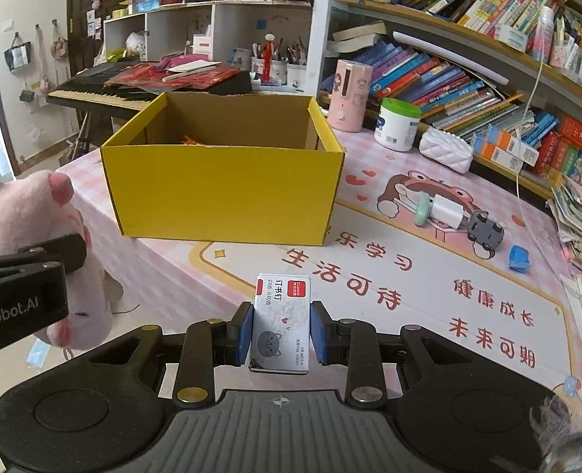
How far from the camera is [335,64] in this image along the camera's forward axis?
71.4 cm

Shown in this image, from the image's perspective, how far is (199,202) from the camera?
28.5cm

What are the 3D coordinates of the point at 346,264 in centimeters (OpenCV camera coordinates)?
(6.1, 3.1, 32.3)

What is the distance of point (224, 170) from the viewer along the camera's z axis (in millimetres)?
264

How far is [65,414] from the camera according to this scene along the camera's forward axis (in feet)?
0.127

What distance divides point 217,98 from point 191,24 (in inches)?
40.54

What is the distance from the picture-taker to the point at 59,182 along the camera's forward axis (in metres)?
0.115

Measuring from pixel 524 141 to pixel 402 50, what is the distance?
1.274 feet

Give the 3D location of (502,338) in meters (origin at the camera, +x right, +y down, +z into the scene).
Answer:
(0.242, 0.115, 0.260)

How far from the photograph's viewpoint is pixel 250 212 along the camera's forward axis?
0.980 feet

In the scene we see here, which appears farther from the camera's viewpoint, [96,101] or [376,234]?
[96,101]

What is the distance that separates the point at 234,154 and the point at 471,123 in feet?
2.136

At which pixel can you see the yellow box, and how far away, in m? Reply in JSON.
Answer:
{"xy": [226, 190], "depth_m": 0.279}

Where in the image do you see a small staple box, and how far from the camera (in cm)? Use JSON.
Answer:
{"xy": [281, 324], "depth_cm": 13.6}

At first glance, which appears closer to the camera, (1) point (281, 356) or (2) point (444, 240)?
(1) point (281, 356)

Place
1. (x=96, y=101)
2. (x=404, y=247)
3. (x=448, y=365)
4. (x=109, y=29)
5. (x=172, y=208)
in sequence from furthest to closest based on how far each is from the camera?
(x=109, y=29)
(x=96, y=101)
(x=404, y=247)
(x=172, y=208)
(x=448, y=365)

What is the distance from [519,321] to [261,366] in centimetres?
34.1

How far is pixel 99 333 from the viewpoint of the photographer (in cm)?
14.2

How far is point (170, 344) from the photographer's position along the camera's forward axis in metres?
0.084
